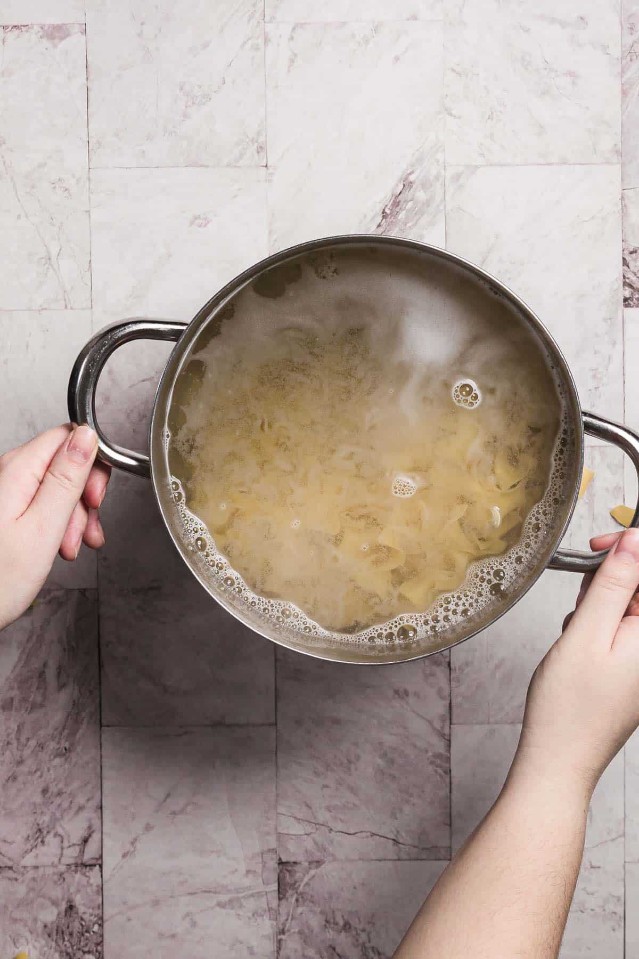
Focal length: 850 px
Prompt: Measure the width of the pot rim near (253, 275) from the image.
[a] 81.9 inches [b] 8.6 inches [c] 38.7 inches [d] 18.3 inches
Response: b

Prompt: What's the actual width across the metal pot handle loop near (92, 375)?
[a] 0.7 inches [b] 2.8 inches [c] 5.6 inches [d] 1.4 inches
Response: b

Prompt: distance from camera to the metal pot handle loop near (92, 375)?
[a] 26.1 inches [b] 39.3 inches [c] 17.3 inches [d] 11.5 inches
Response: c

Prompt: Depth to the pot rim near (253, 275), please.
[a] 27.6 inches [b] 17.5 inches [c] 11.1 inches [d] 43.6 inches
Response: b

